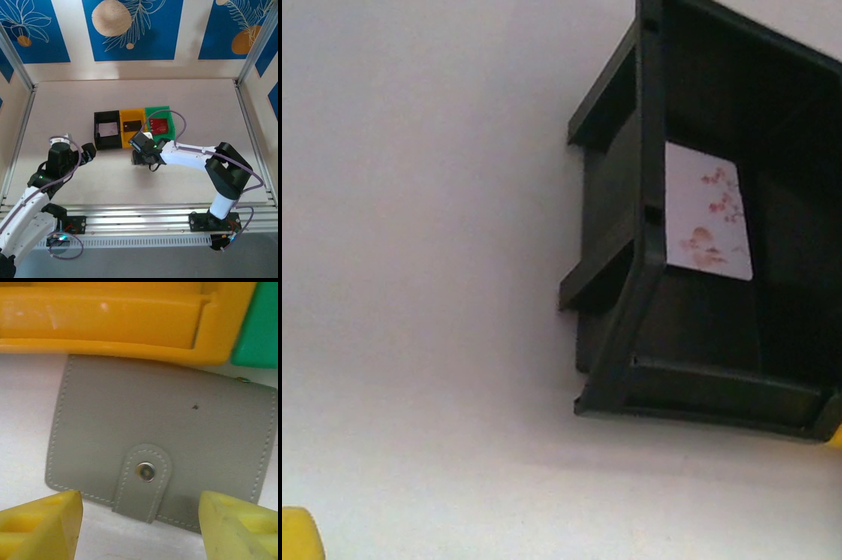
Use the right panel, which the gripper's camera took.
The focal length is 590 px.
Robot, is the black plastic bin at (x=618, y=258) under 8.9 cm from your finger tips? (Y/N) N
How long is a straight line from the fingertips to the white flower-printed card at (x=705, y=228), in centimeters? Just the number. 22.8
